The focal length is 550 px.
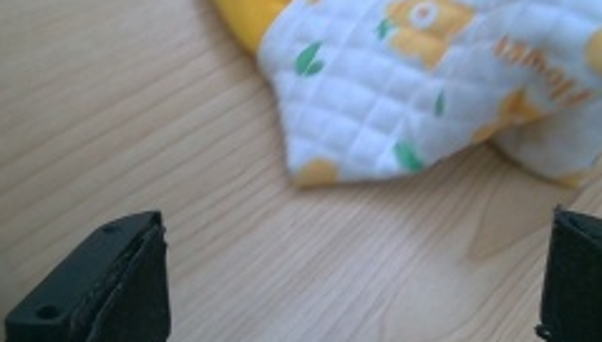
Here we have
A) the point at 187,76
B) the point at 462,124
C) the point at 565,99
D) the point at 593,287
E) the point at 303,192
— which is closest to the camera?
the point at 593,287

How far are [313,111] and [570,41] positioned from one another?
0.263 ft

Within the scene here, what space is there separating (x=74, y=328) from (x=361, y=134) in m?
0.129

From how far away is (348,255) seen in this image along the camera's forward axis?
176 millimetres

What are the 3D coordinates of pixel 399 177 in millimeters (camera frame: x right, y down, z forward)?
(35, 2, 194)

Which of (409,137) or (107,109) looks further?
(107,109)

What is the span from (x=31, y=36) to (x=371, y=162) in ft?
0.494

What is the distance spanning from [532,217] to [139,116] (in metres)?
0.145

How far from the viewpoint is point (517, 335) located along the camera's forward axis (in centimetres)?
16.2

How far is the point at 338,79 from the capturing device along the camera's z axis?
0.611 feet

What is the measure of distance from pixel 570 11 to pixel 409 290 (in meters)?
0.090

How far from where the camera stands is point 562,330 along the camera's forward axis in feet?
0.309

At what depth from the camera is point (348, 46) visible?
18.8cm

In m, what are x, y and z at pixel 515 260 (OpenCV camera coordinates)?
(0.070, 0.029, 0.177)

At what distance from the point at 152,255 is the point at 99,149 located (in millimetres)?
117

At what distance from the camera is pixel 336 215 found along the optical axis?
0.184 m

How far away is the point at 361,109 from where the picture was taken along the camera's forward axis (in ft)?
0.598

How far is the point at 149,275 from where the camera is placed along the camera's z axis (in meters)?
0.090

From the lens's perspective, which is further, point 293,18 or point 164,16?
point 164,16

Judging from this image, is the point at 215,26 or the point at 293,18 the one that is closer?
the point at 293,18

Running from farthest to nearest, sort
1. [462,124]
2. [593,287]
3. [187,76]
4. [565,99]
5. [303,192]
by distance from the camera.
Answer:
[187,76]
[303,192]
[462,124]
[565,99]
[593,287]

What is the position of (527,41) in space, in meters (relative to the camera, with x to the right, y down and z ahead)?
(0.060, -0.034, 0.148)

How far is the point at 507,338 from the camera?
0.162 m
